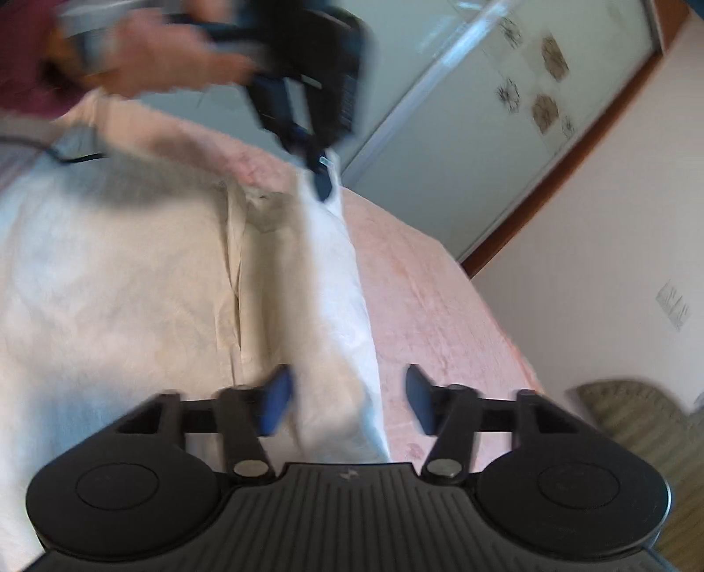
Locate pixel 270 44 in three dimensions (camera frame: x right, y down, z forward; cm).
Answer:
(-4.5, -14.0, 14.2)

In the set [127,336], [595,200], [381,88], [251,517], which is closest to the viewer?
[251,517]

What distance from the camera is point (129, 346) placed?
0.146 meters

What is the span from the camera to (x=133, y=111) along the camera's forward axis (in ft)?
0.926

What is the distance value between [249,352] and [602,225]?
1441 mm

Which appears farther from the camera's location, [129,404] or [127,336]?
[127,336]

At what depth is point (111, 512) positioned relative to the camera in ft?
0.113

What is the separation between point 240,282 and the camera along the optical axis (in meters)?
0.227

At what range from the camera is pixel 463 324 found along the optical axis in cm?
46.9

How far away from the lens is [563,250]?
1.175 metres

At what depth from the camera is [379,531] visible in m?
0.040

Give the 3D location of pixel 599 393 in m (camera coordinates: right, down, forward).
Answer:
(0.922, 0.363, 0.921)

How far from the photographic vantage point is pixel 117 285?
0.161 meters

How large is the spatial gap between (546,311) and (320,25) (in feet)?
4.487

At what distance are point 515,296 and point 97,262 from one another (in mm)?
1448

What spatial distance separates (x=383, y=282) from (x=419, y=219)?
2.876 ft

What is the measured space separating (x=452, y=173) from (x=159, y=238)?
3.469 feet

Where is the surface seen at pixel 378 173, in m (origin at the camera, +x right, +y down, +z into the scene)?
(0.087, -0.372, 0.958)

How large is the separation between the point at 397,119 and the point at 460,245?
73.3 cm

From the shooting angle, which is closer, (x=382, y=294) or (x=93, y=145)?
(x=93, y=145)

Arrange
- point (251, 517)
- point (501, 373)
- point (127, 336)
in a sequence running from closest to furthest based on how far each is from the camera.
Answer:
point (251, 517) < point (127, 336) < point (501, 373)

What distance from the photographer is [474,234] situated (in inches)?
53.79

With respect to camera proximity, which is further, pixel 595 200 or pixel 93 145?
pixel 595 200
